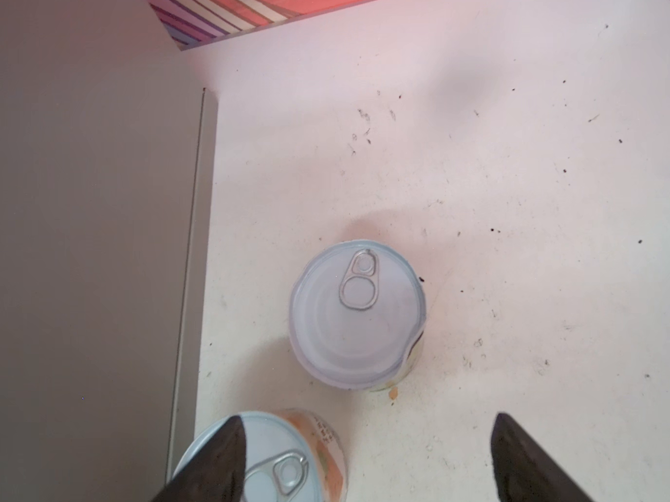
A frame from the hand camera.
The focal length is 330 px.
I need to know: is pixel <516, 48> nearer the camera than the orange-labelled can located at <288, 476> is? No
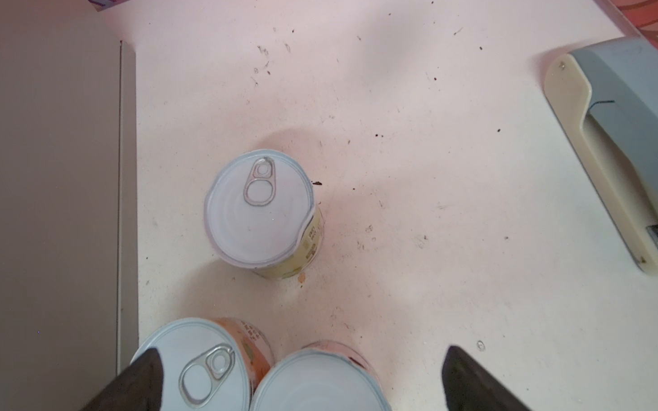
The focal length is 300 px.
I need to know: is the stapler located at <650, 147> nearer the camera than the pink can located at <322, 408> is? No
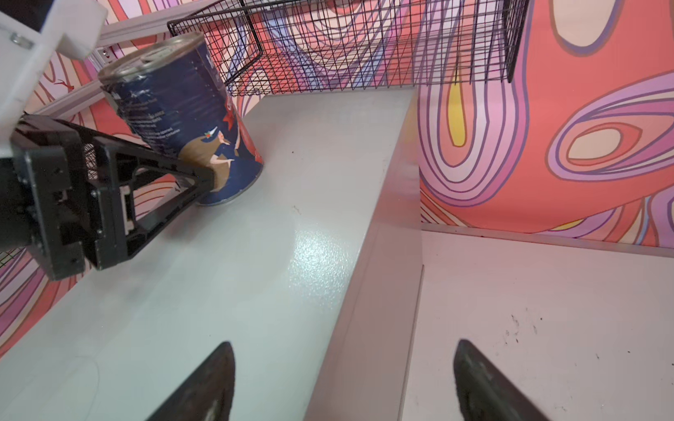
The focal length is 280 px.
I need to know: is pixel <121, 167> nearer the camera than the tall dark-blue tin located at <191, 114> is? Yes
